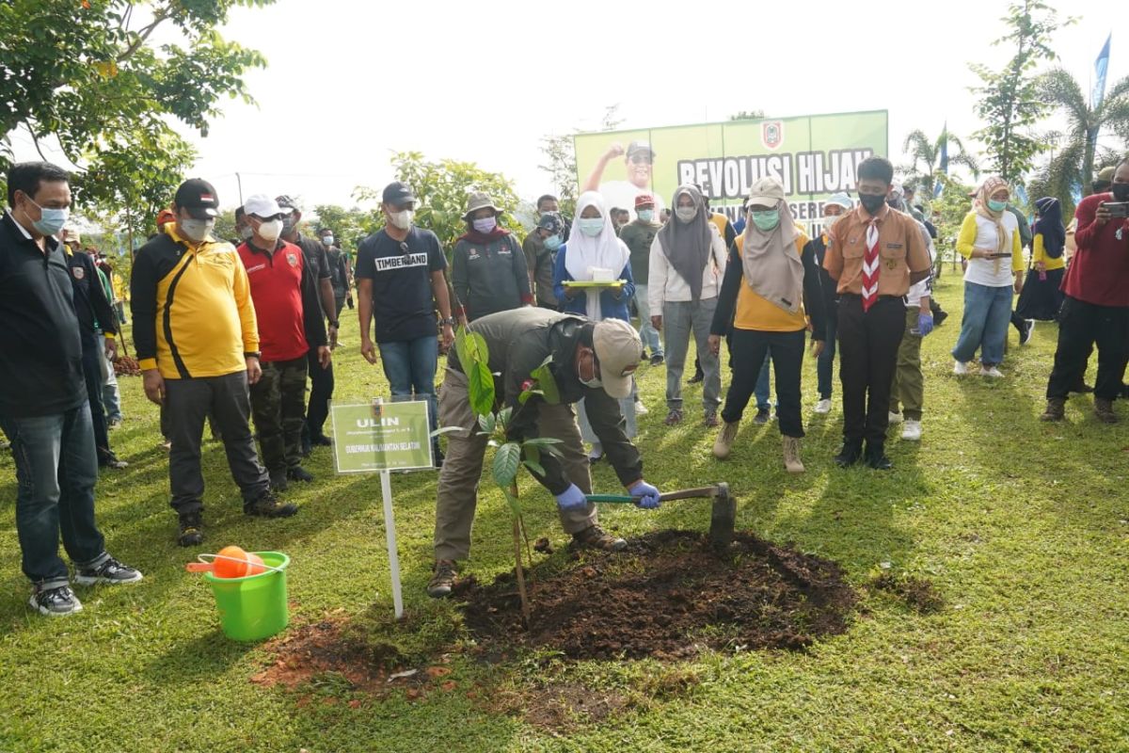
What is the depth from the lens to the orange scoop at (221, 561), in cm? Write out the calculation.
Opposite edges: (186, 565), (263, 560)
True size parallel to the image plane ~ 36.0 cm
Size in the image = sqrt((263 - 186)**2 + (565 - 560)**2) = 77 px
Focal length ~ 790 px
Depth = focal length * true size / size in the image = 790 * 36.0 / 77 = 369.4 cm
